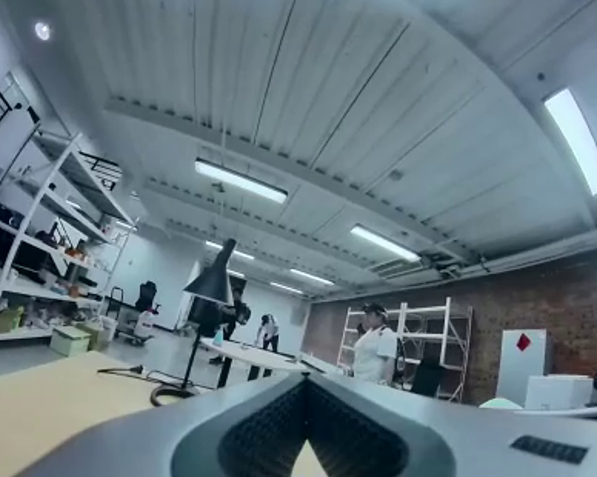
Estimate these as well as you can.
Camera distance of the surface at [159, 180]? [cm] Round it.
Its depth is about 408 centimetres.
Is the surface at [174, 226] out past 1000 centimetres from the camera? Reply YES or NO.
NO
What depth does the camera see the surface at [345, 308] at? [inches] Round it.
200 inches from the camera.
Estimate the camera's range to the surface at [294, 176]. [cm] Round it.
About 273 centimetres from the camera.
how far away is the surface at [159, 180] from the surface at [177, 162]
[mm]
Estimated: 1001 millimetres.
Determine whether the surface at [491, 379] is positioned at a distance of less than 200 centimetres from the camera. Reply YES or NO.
NO
